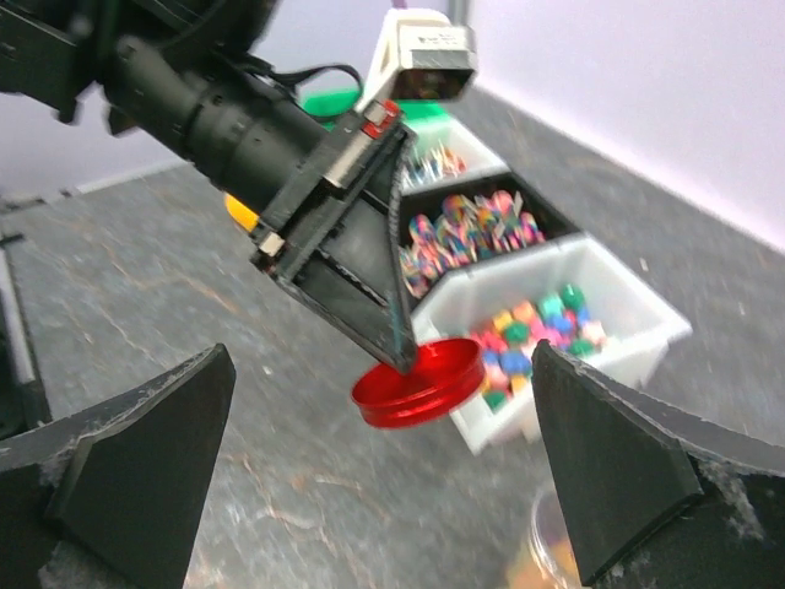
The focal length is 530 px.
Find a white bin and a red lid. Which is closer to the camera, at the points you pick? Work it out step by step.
White bin: pixel (481, 291), depth: about 43.7 cm
Red lid: pixel (401, 399), depth: about 21.6 cm
Comparison: 21.6 < 43.7
Closer: red lid
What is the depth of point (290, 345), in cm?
46.8
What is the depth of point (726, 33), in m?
0.57
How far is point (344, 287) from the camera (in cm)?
25.7
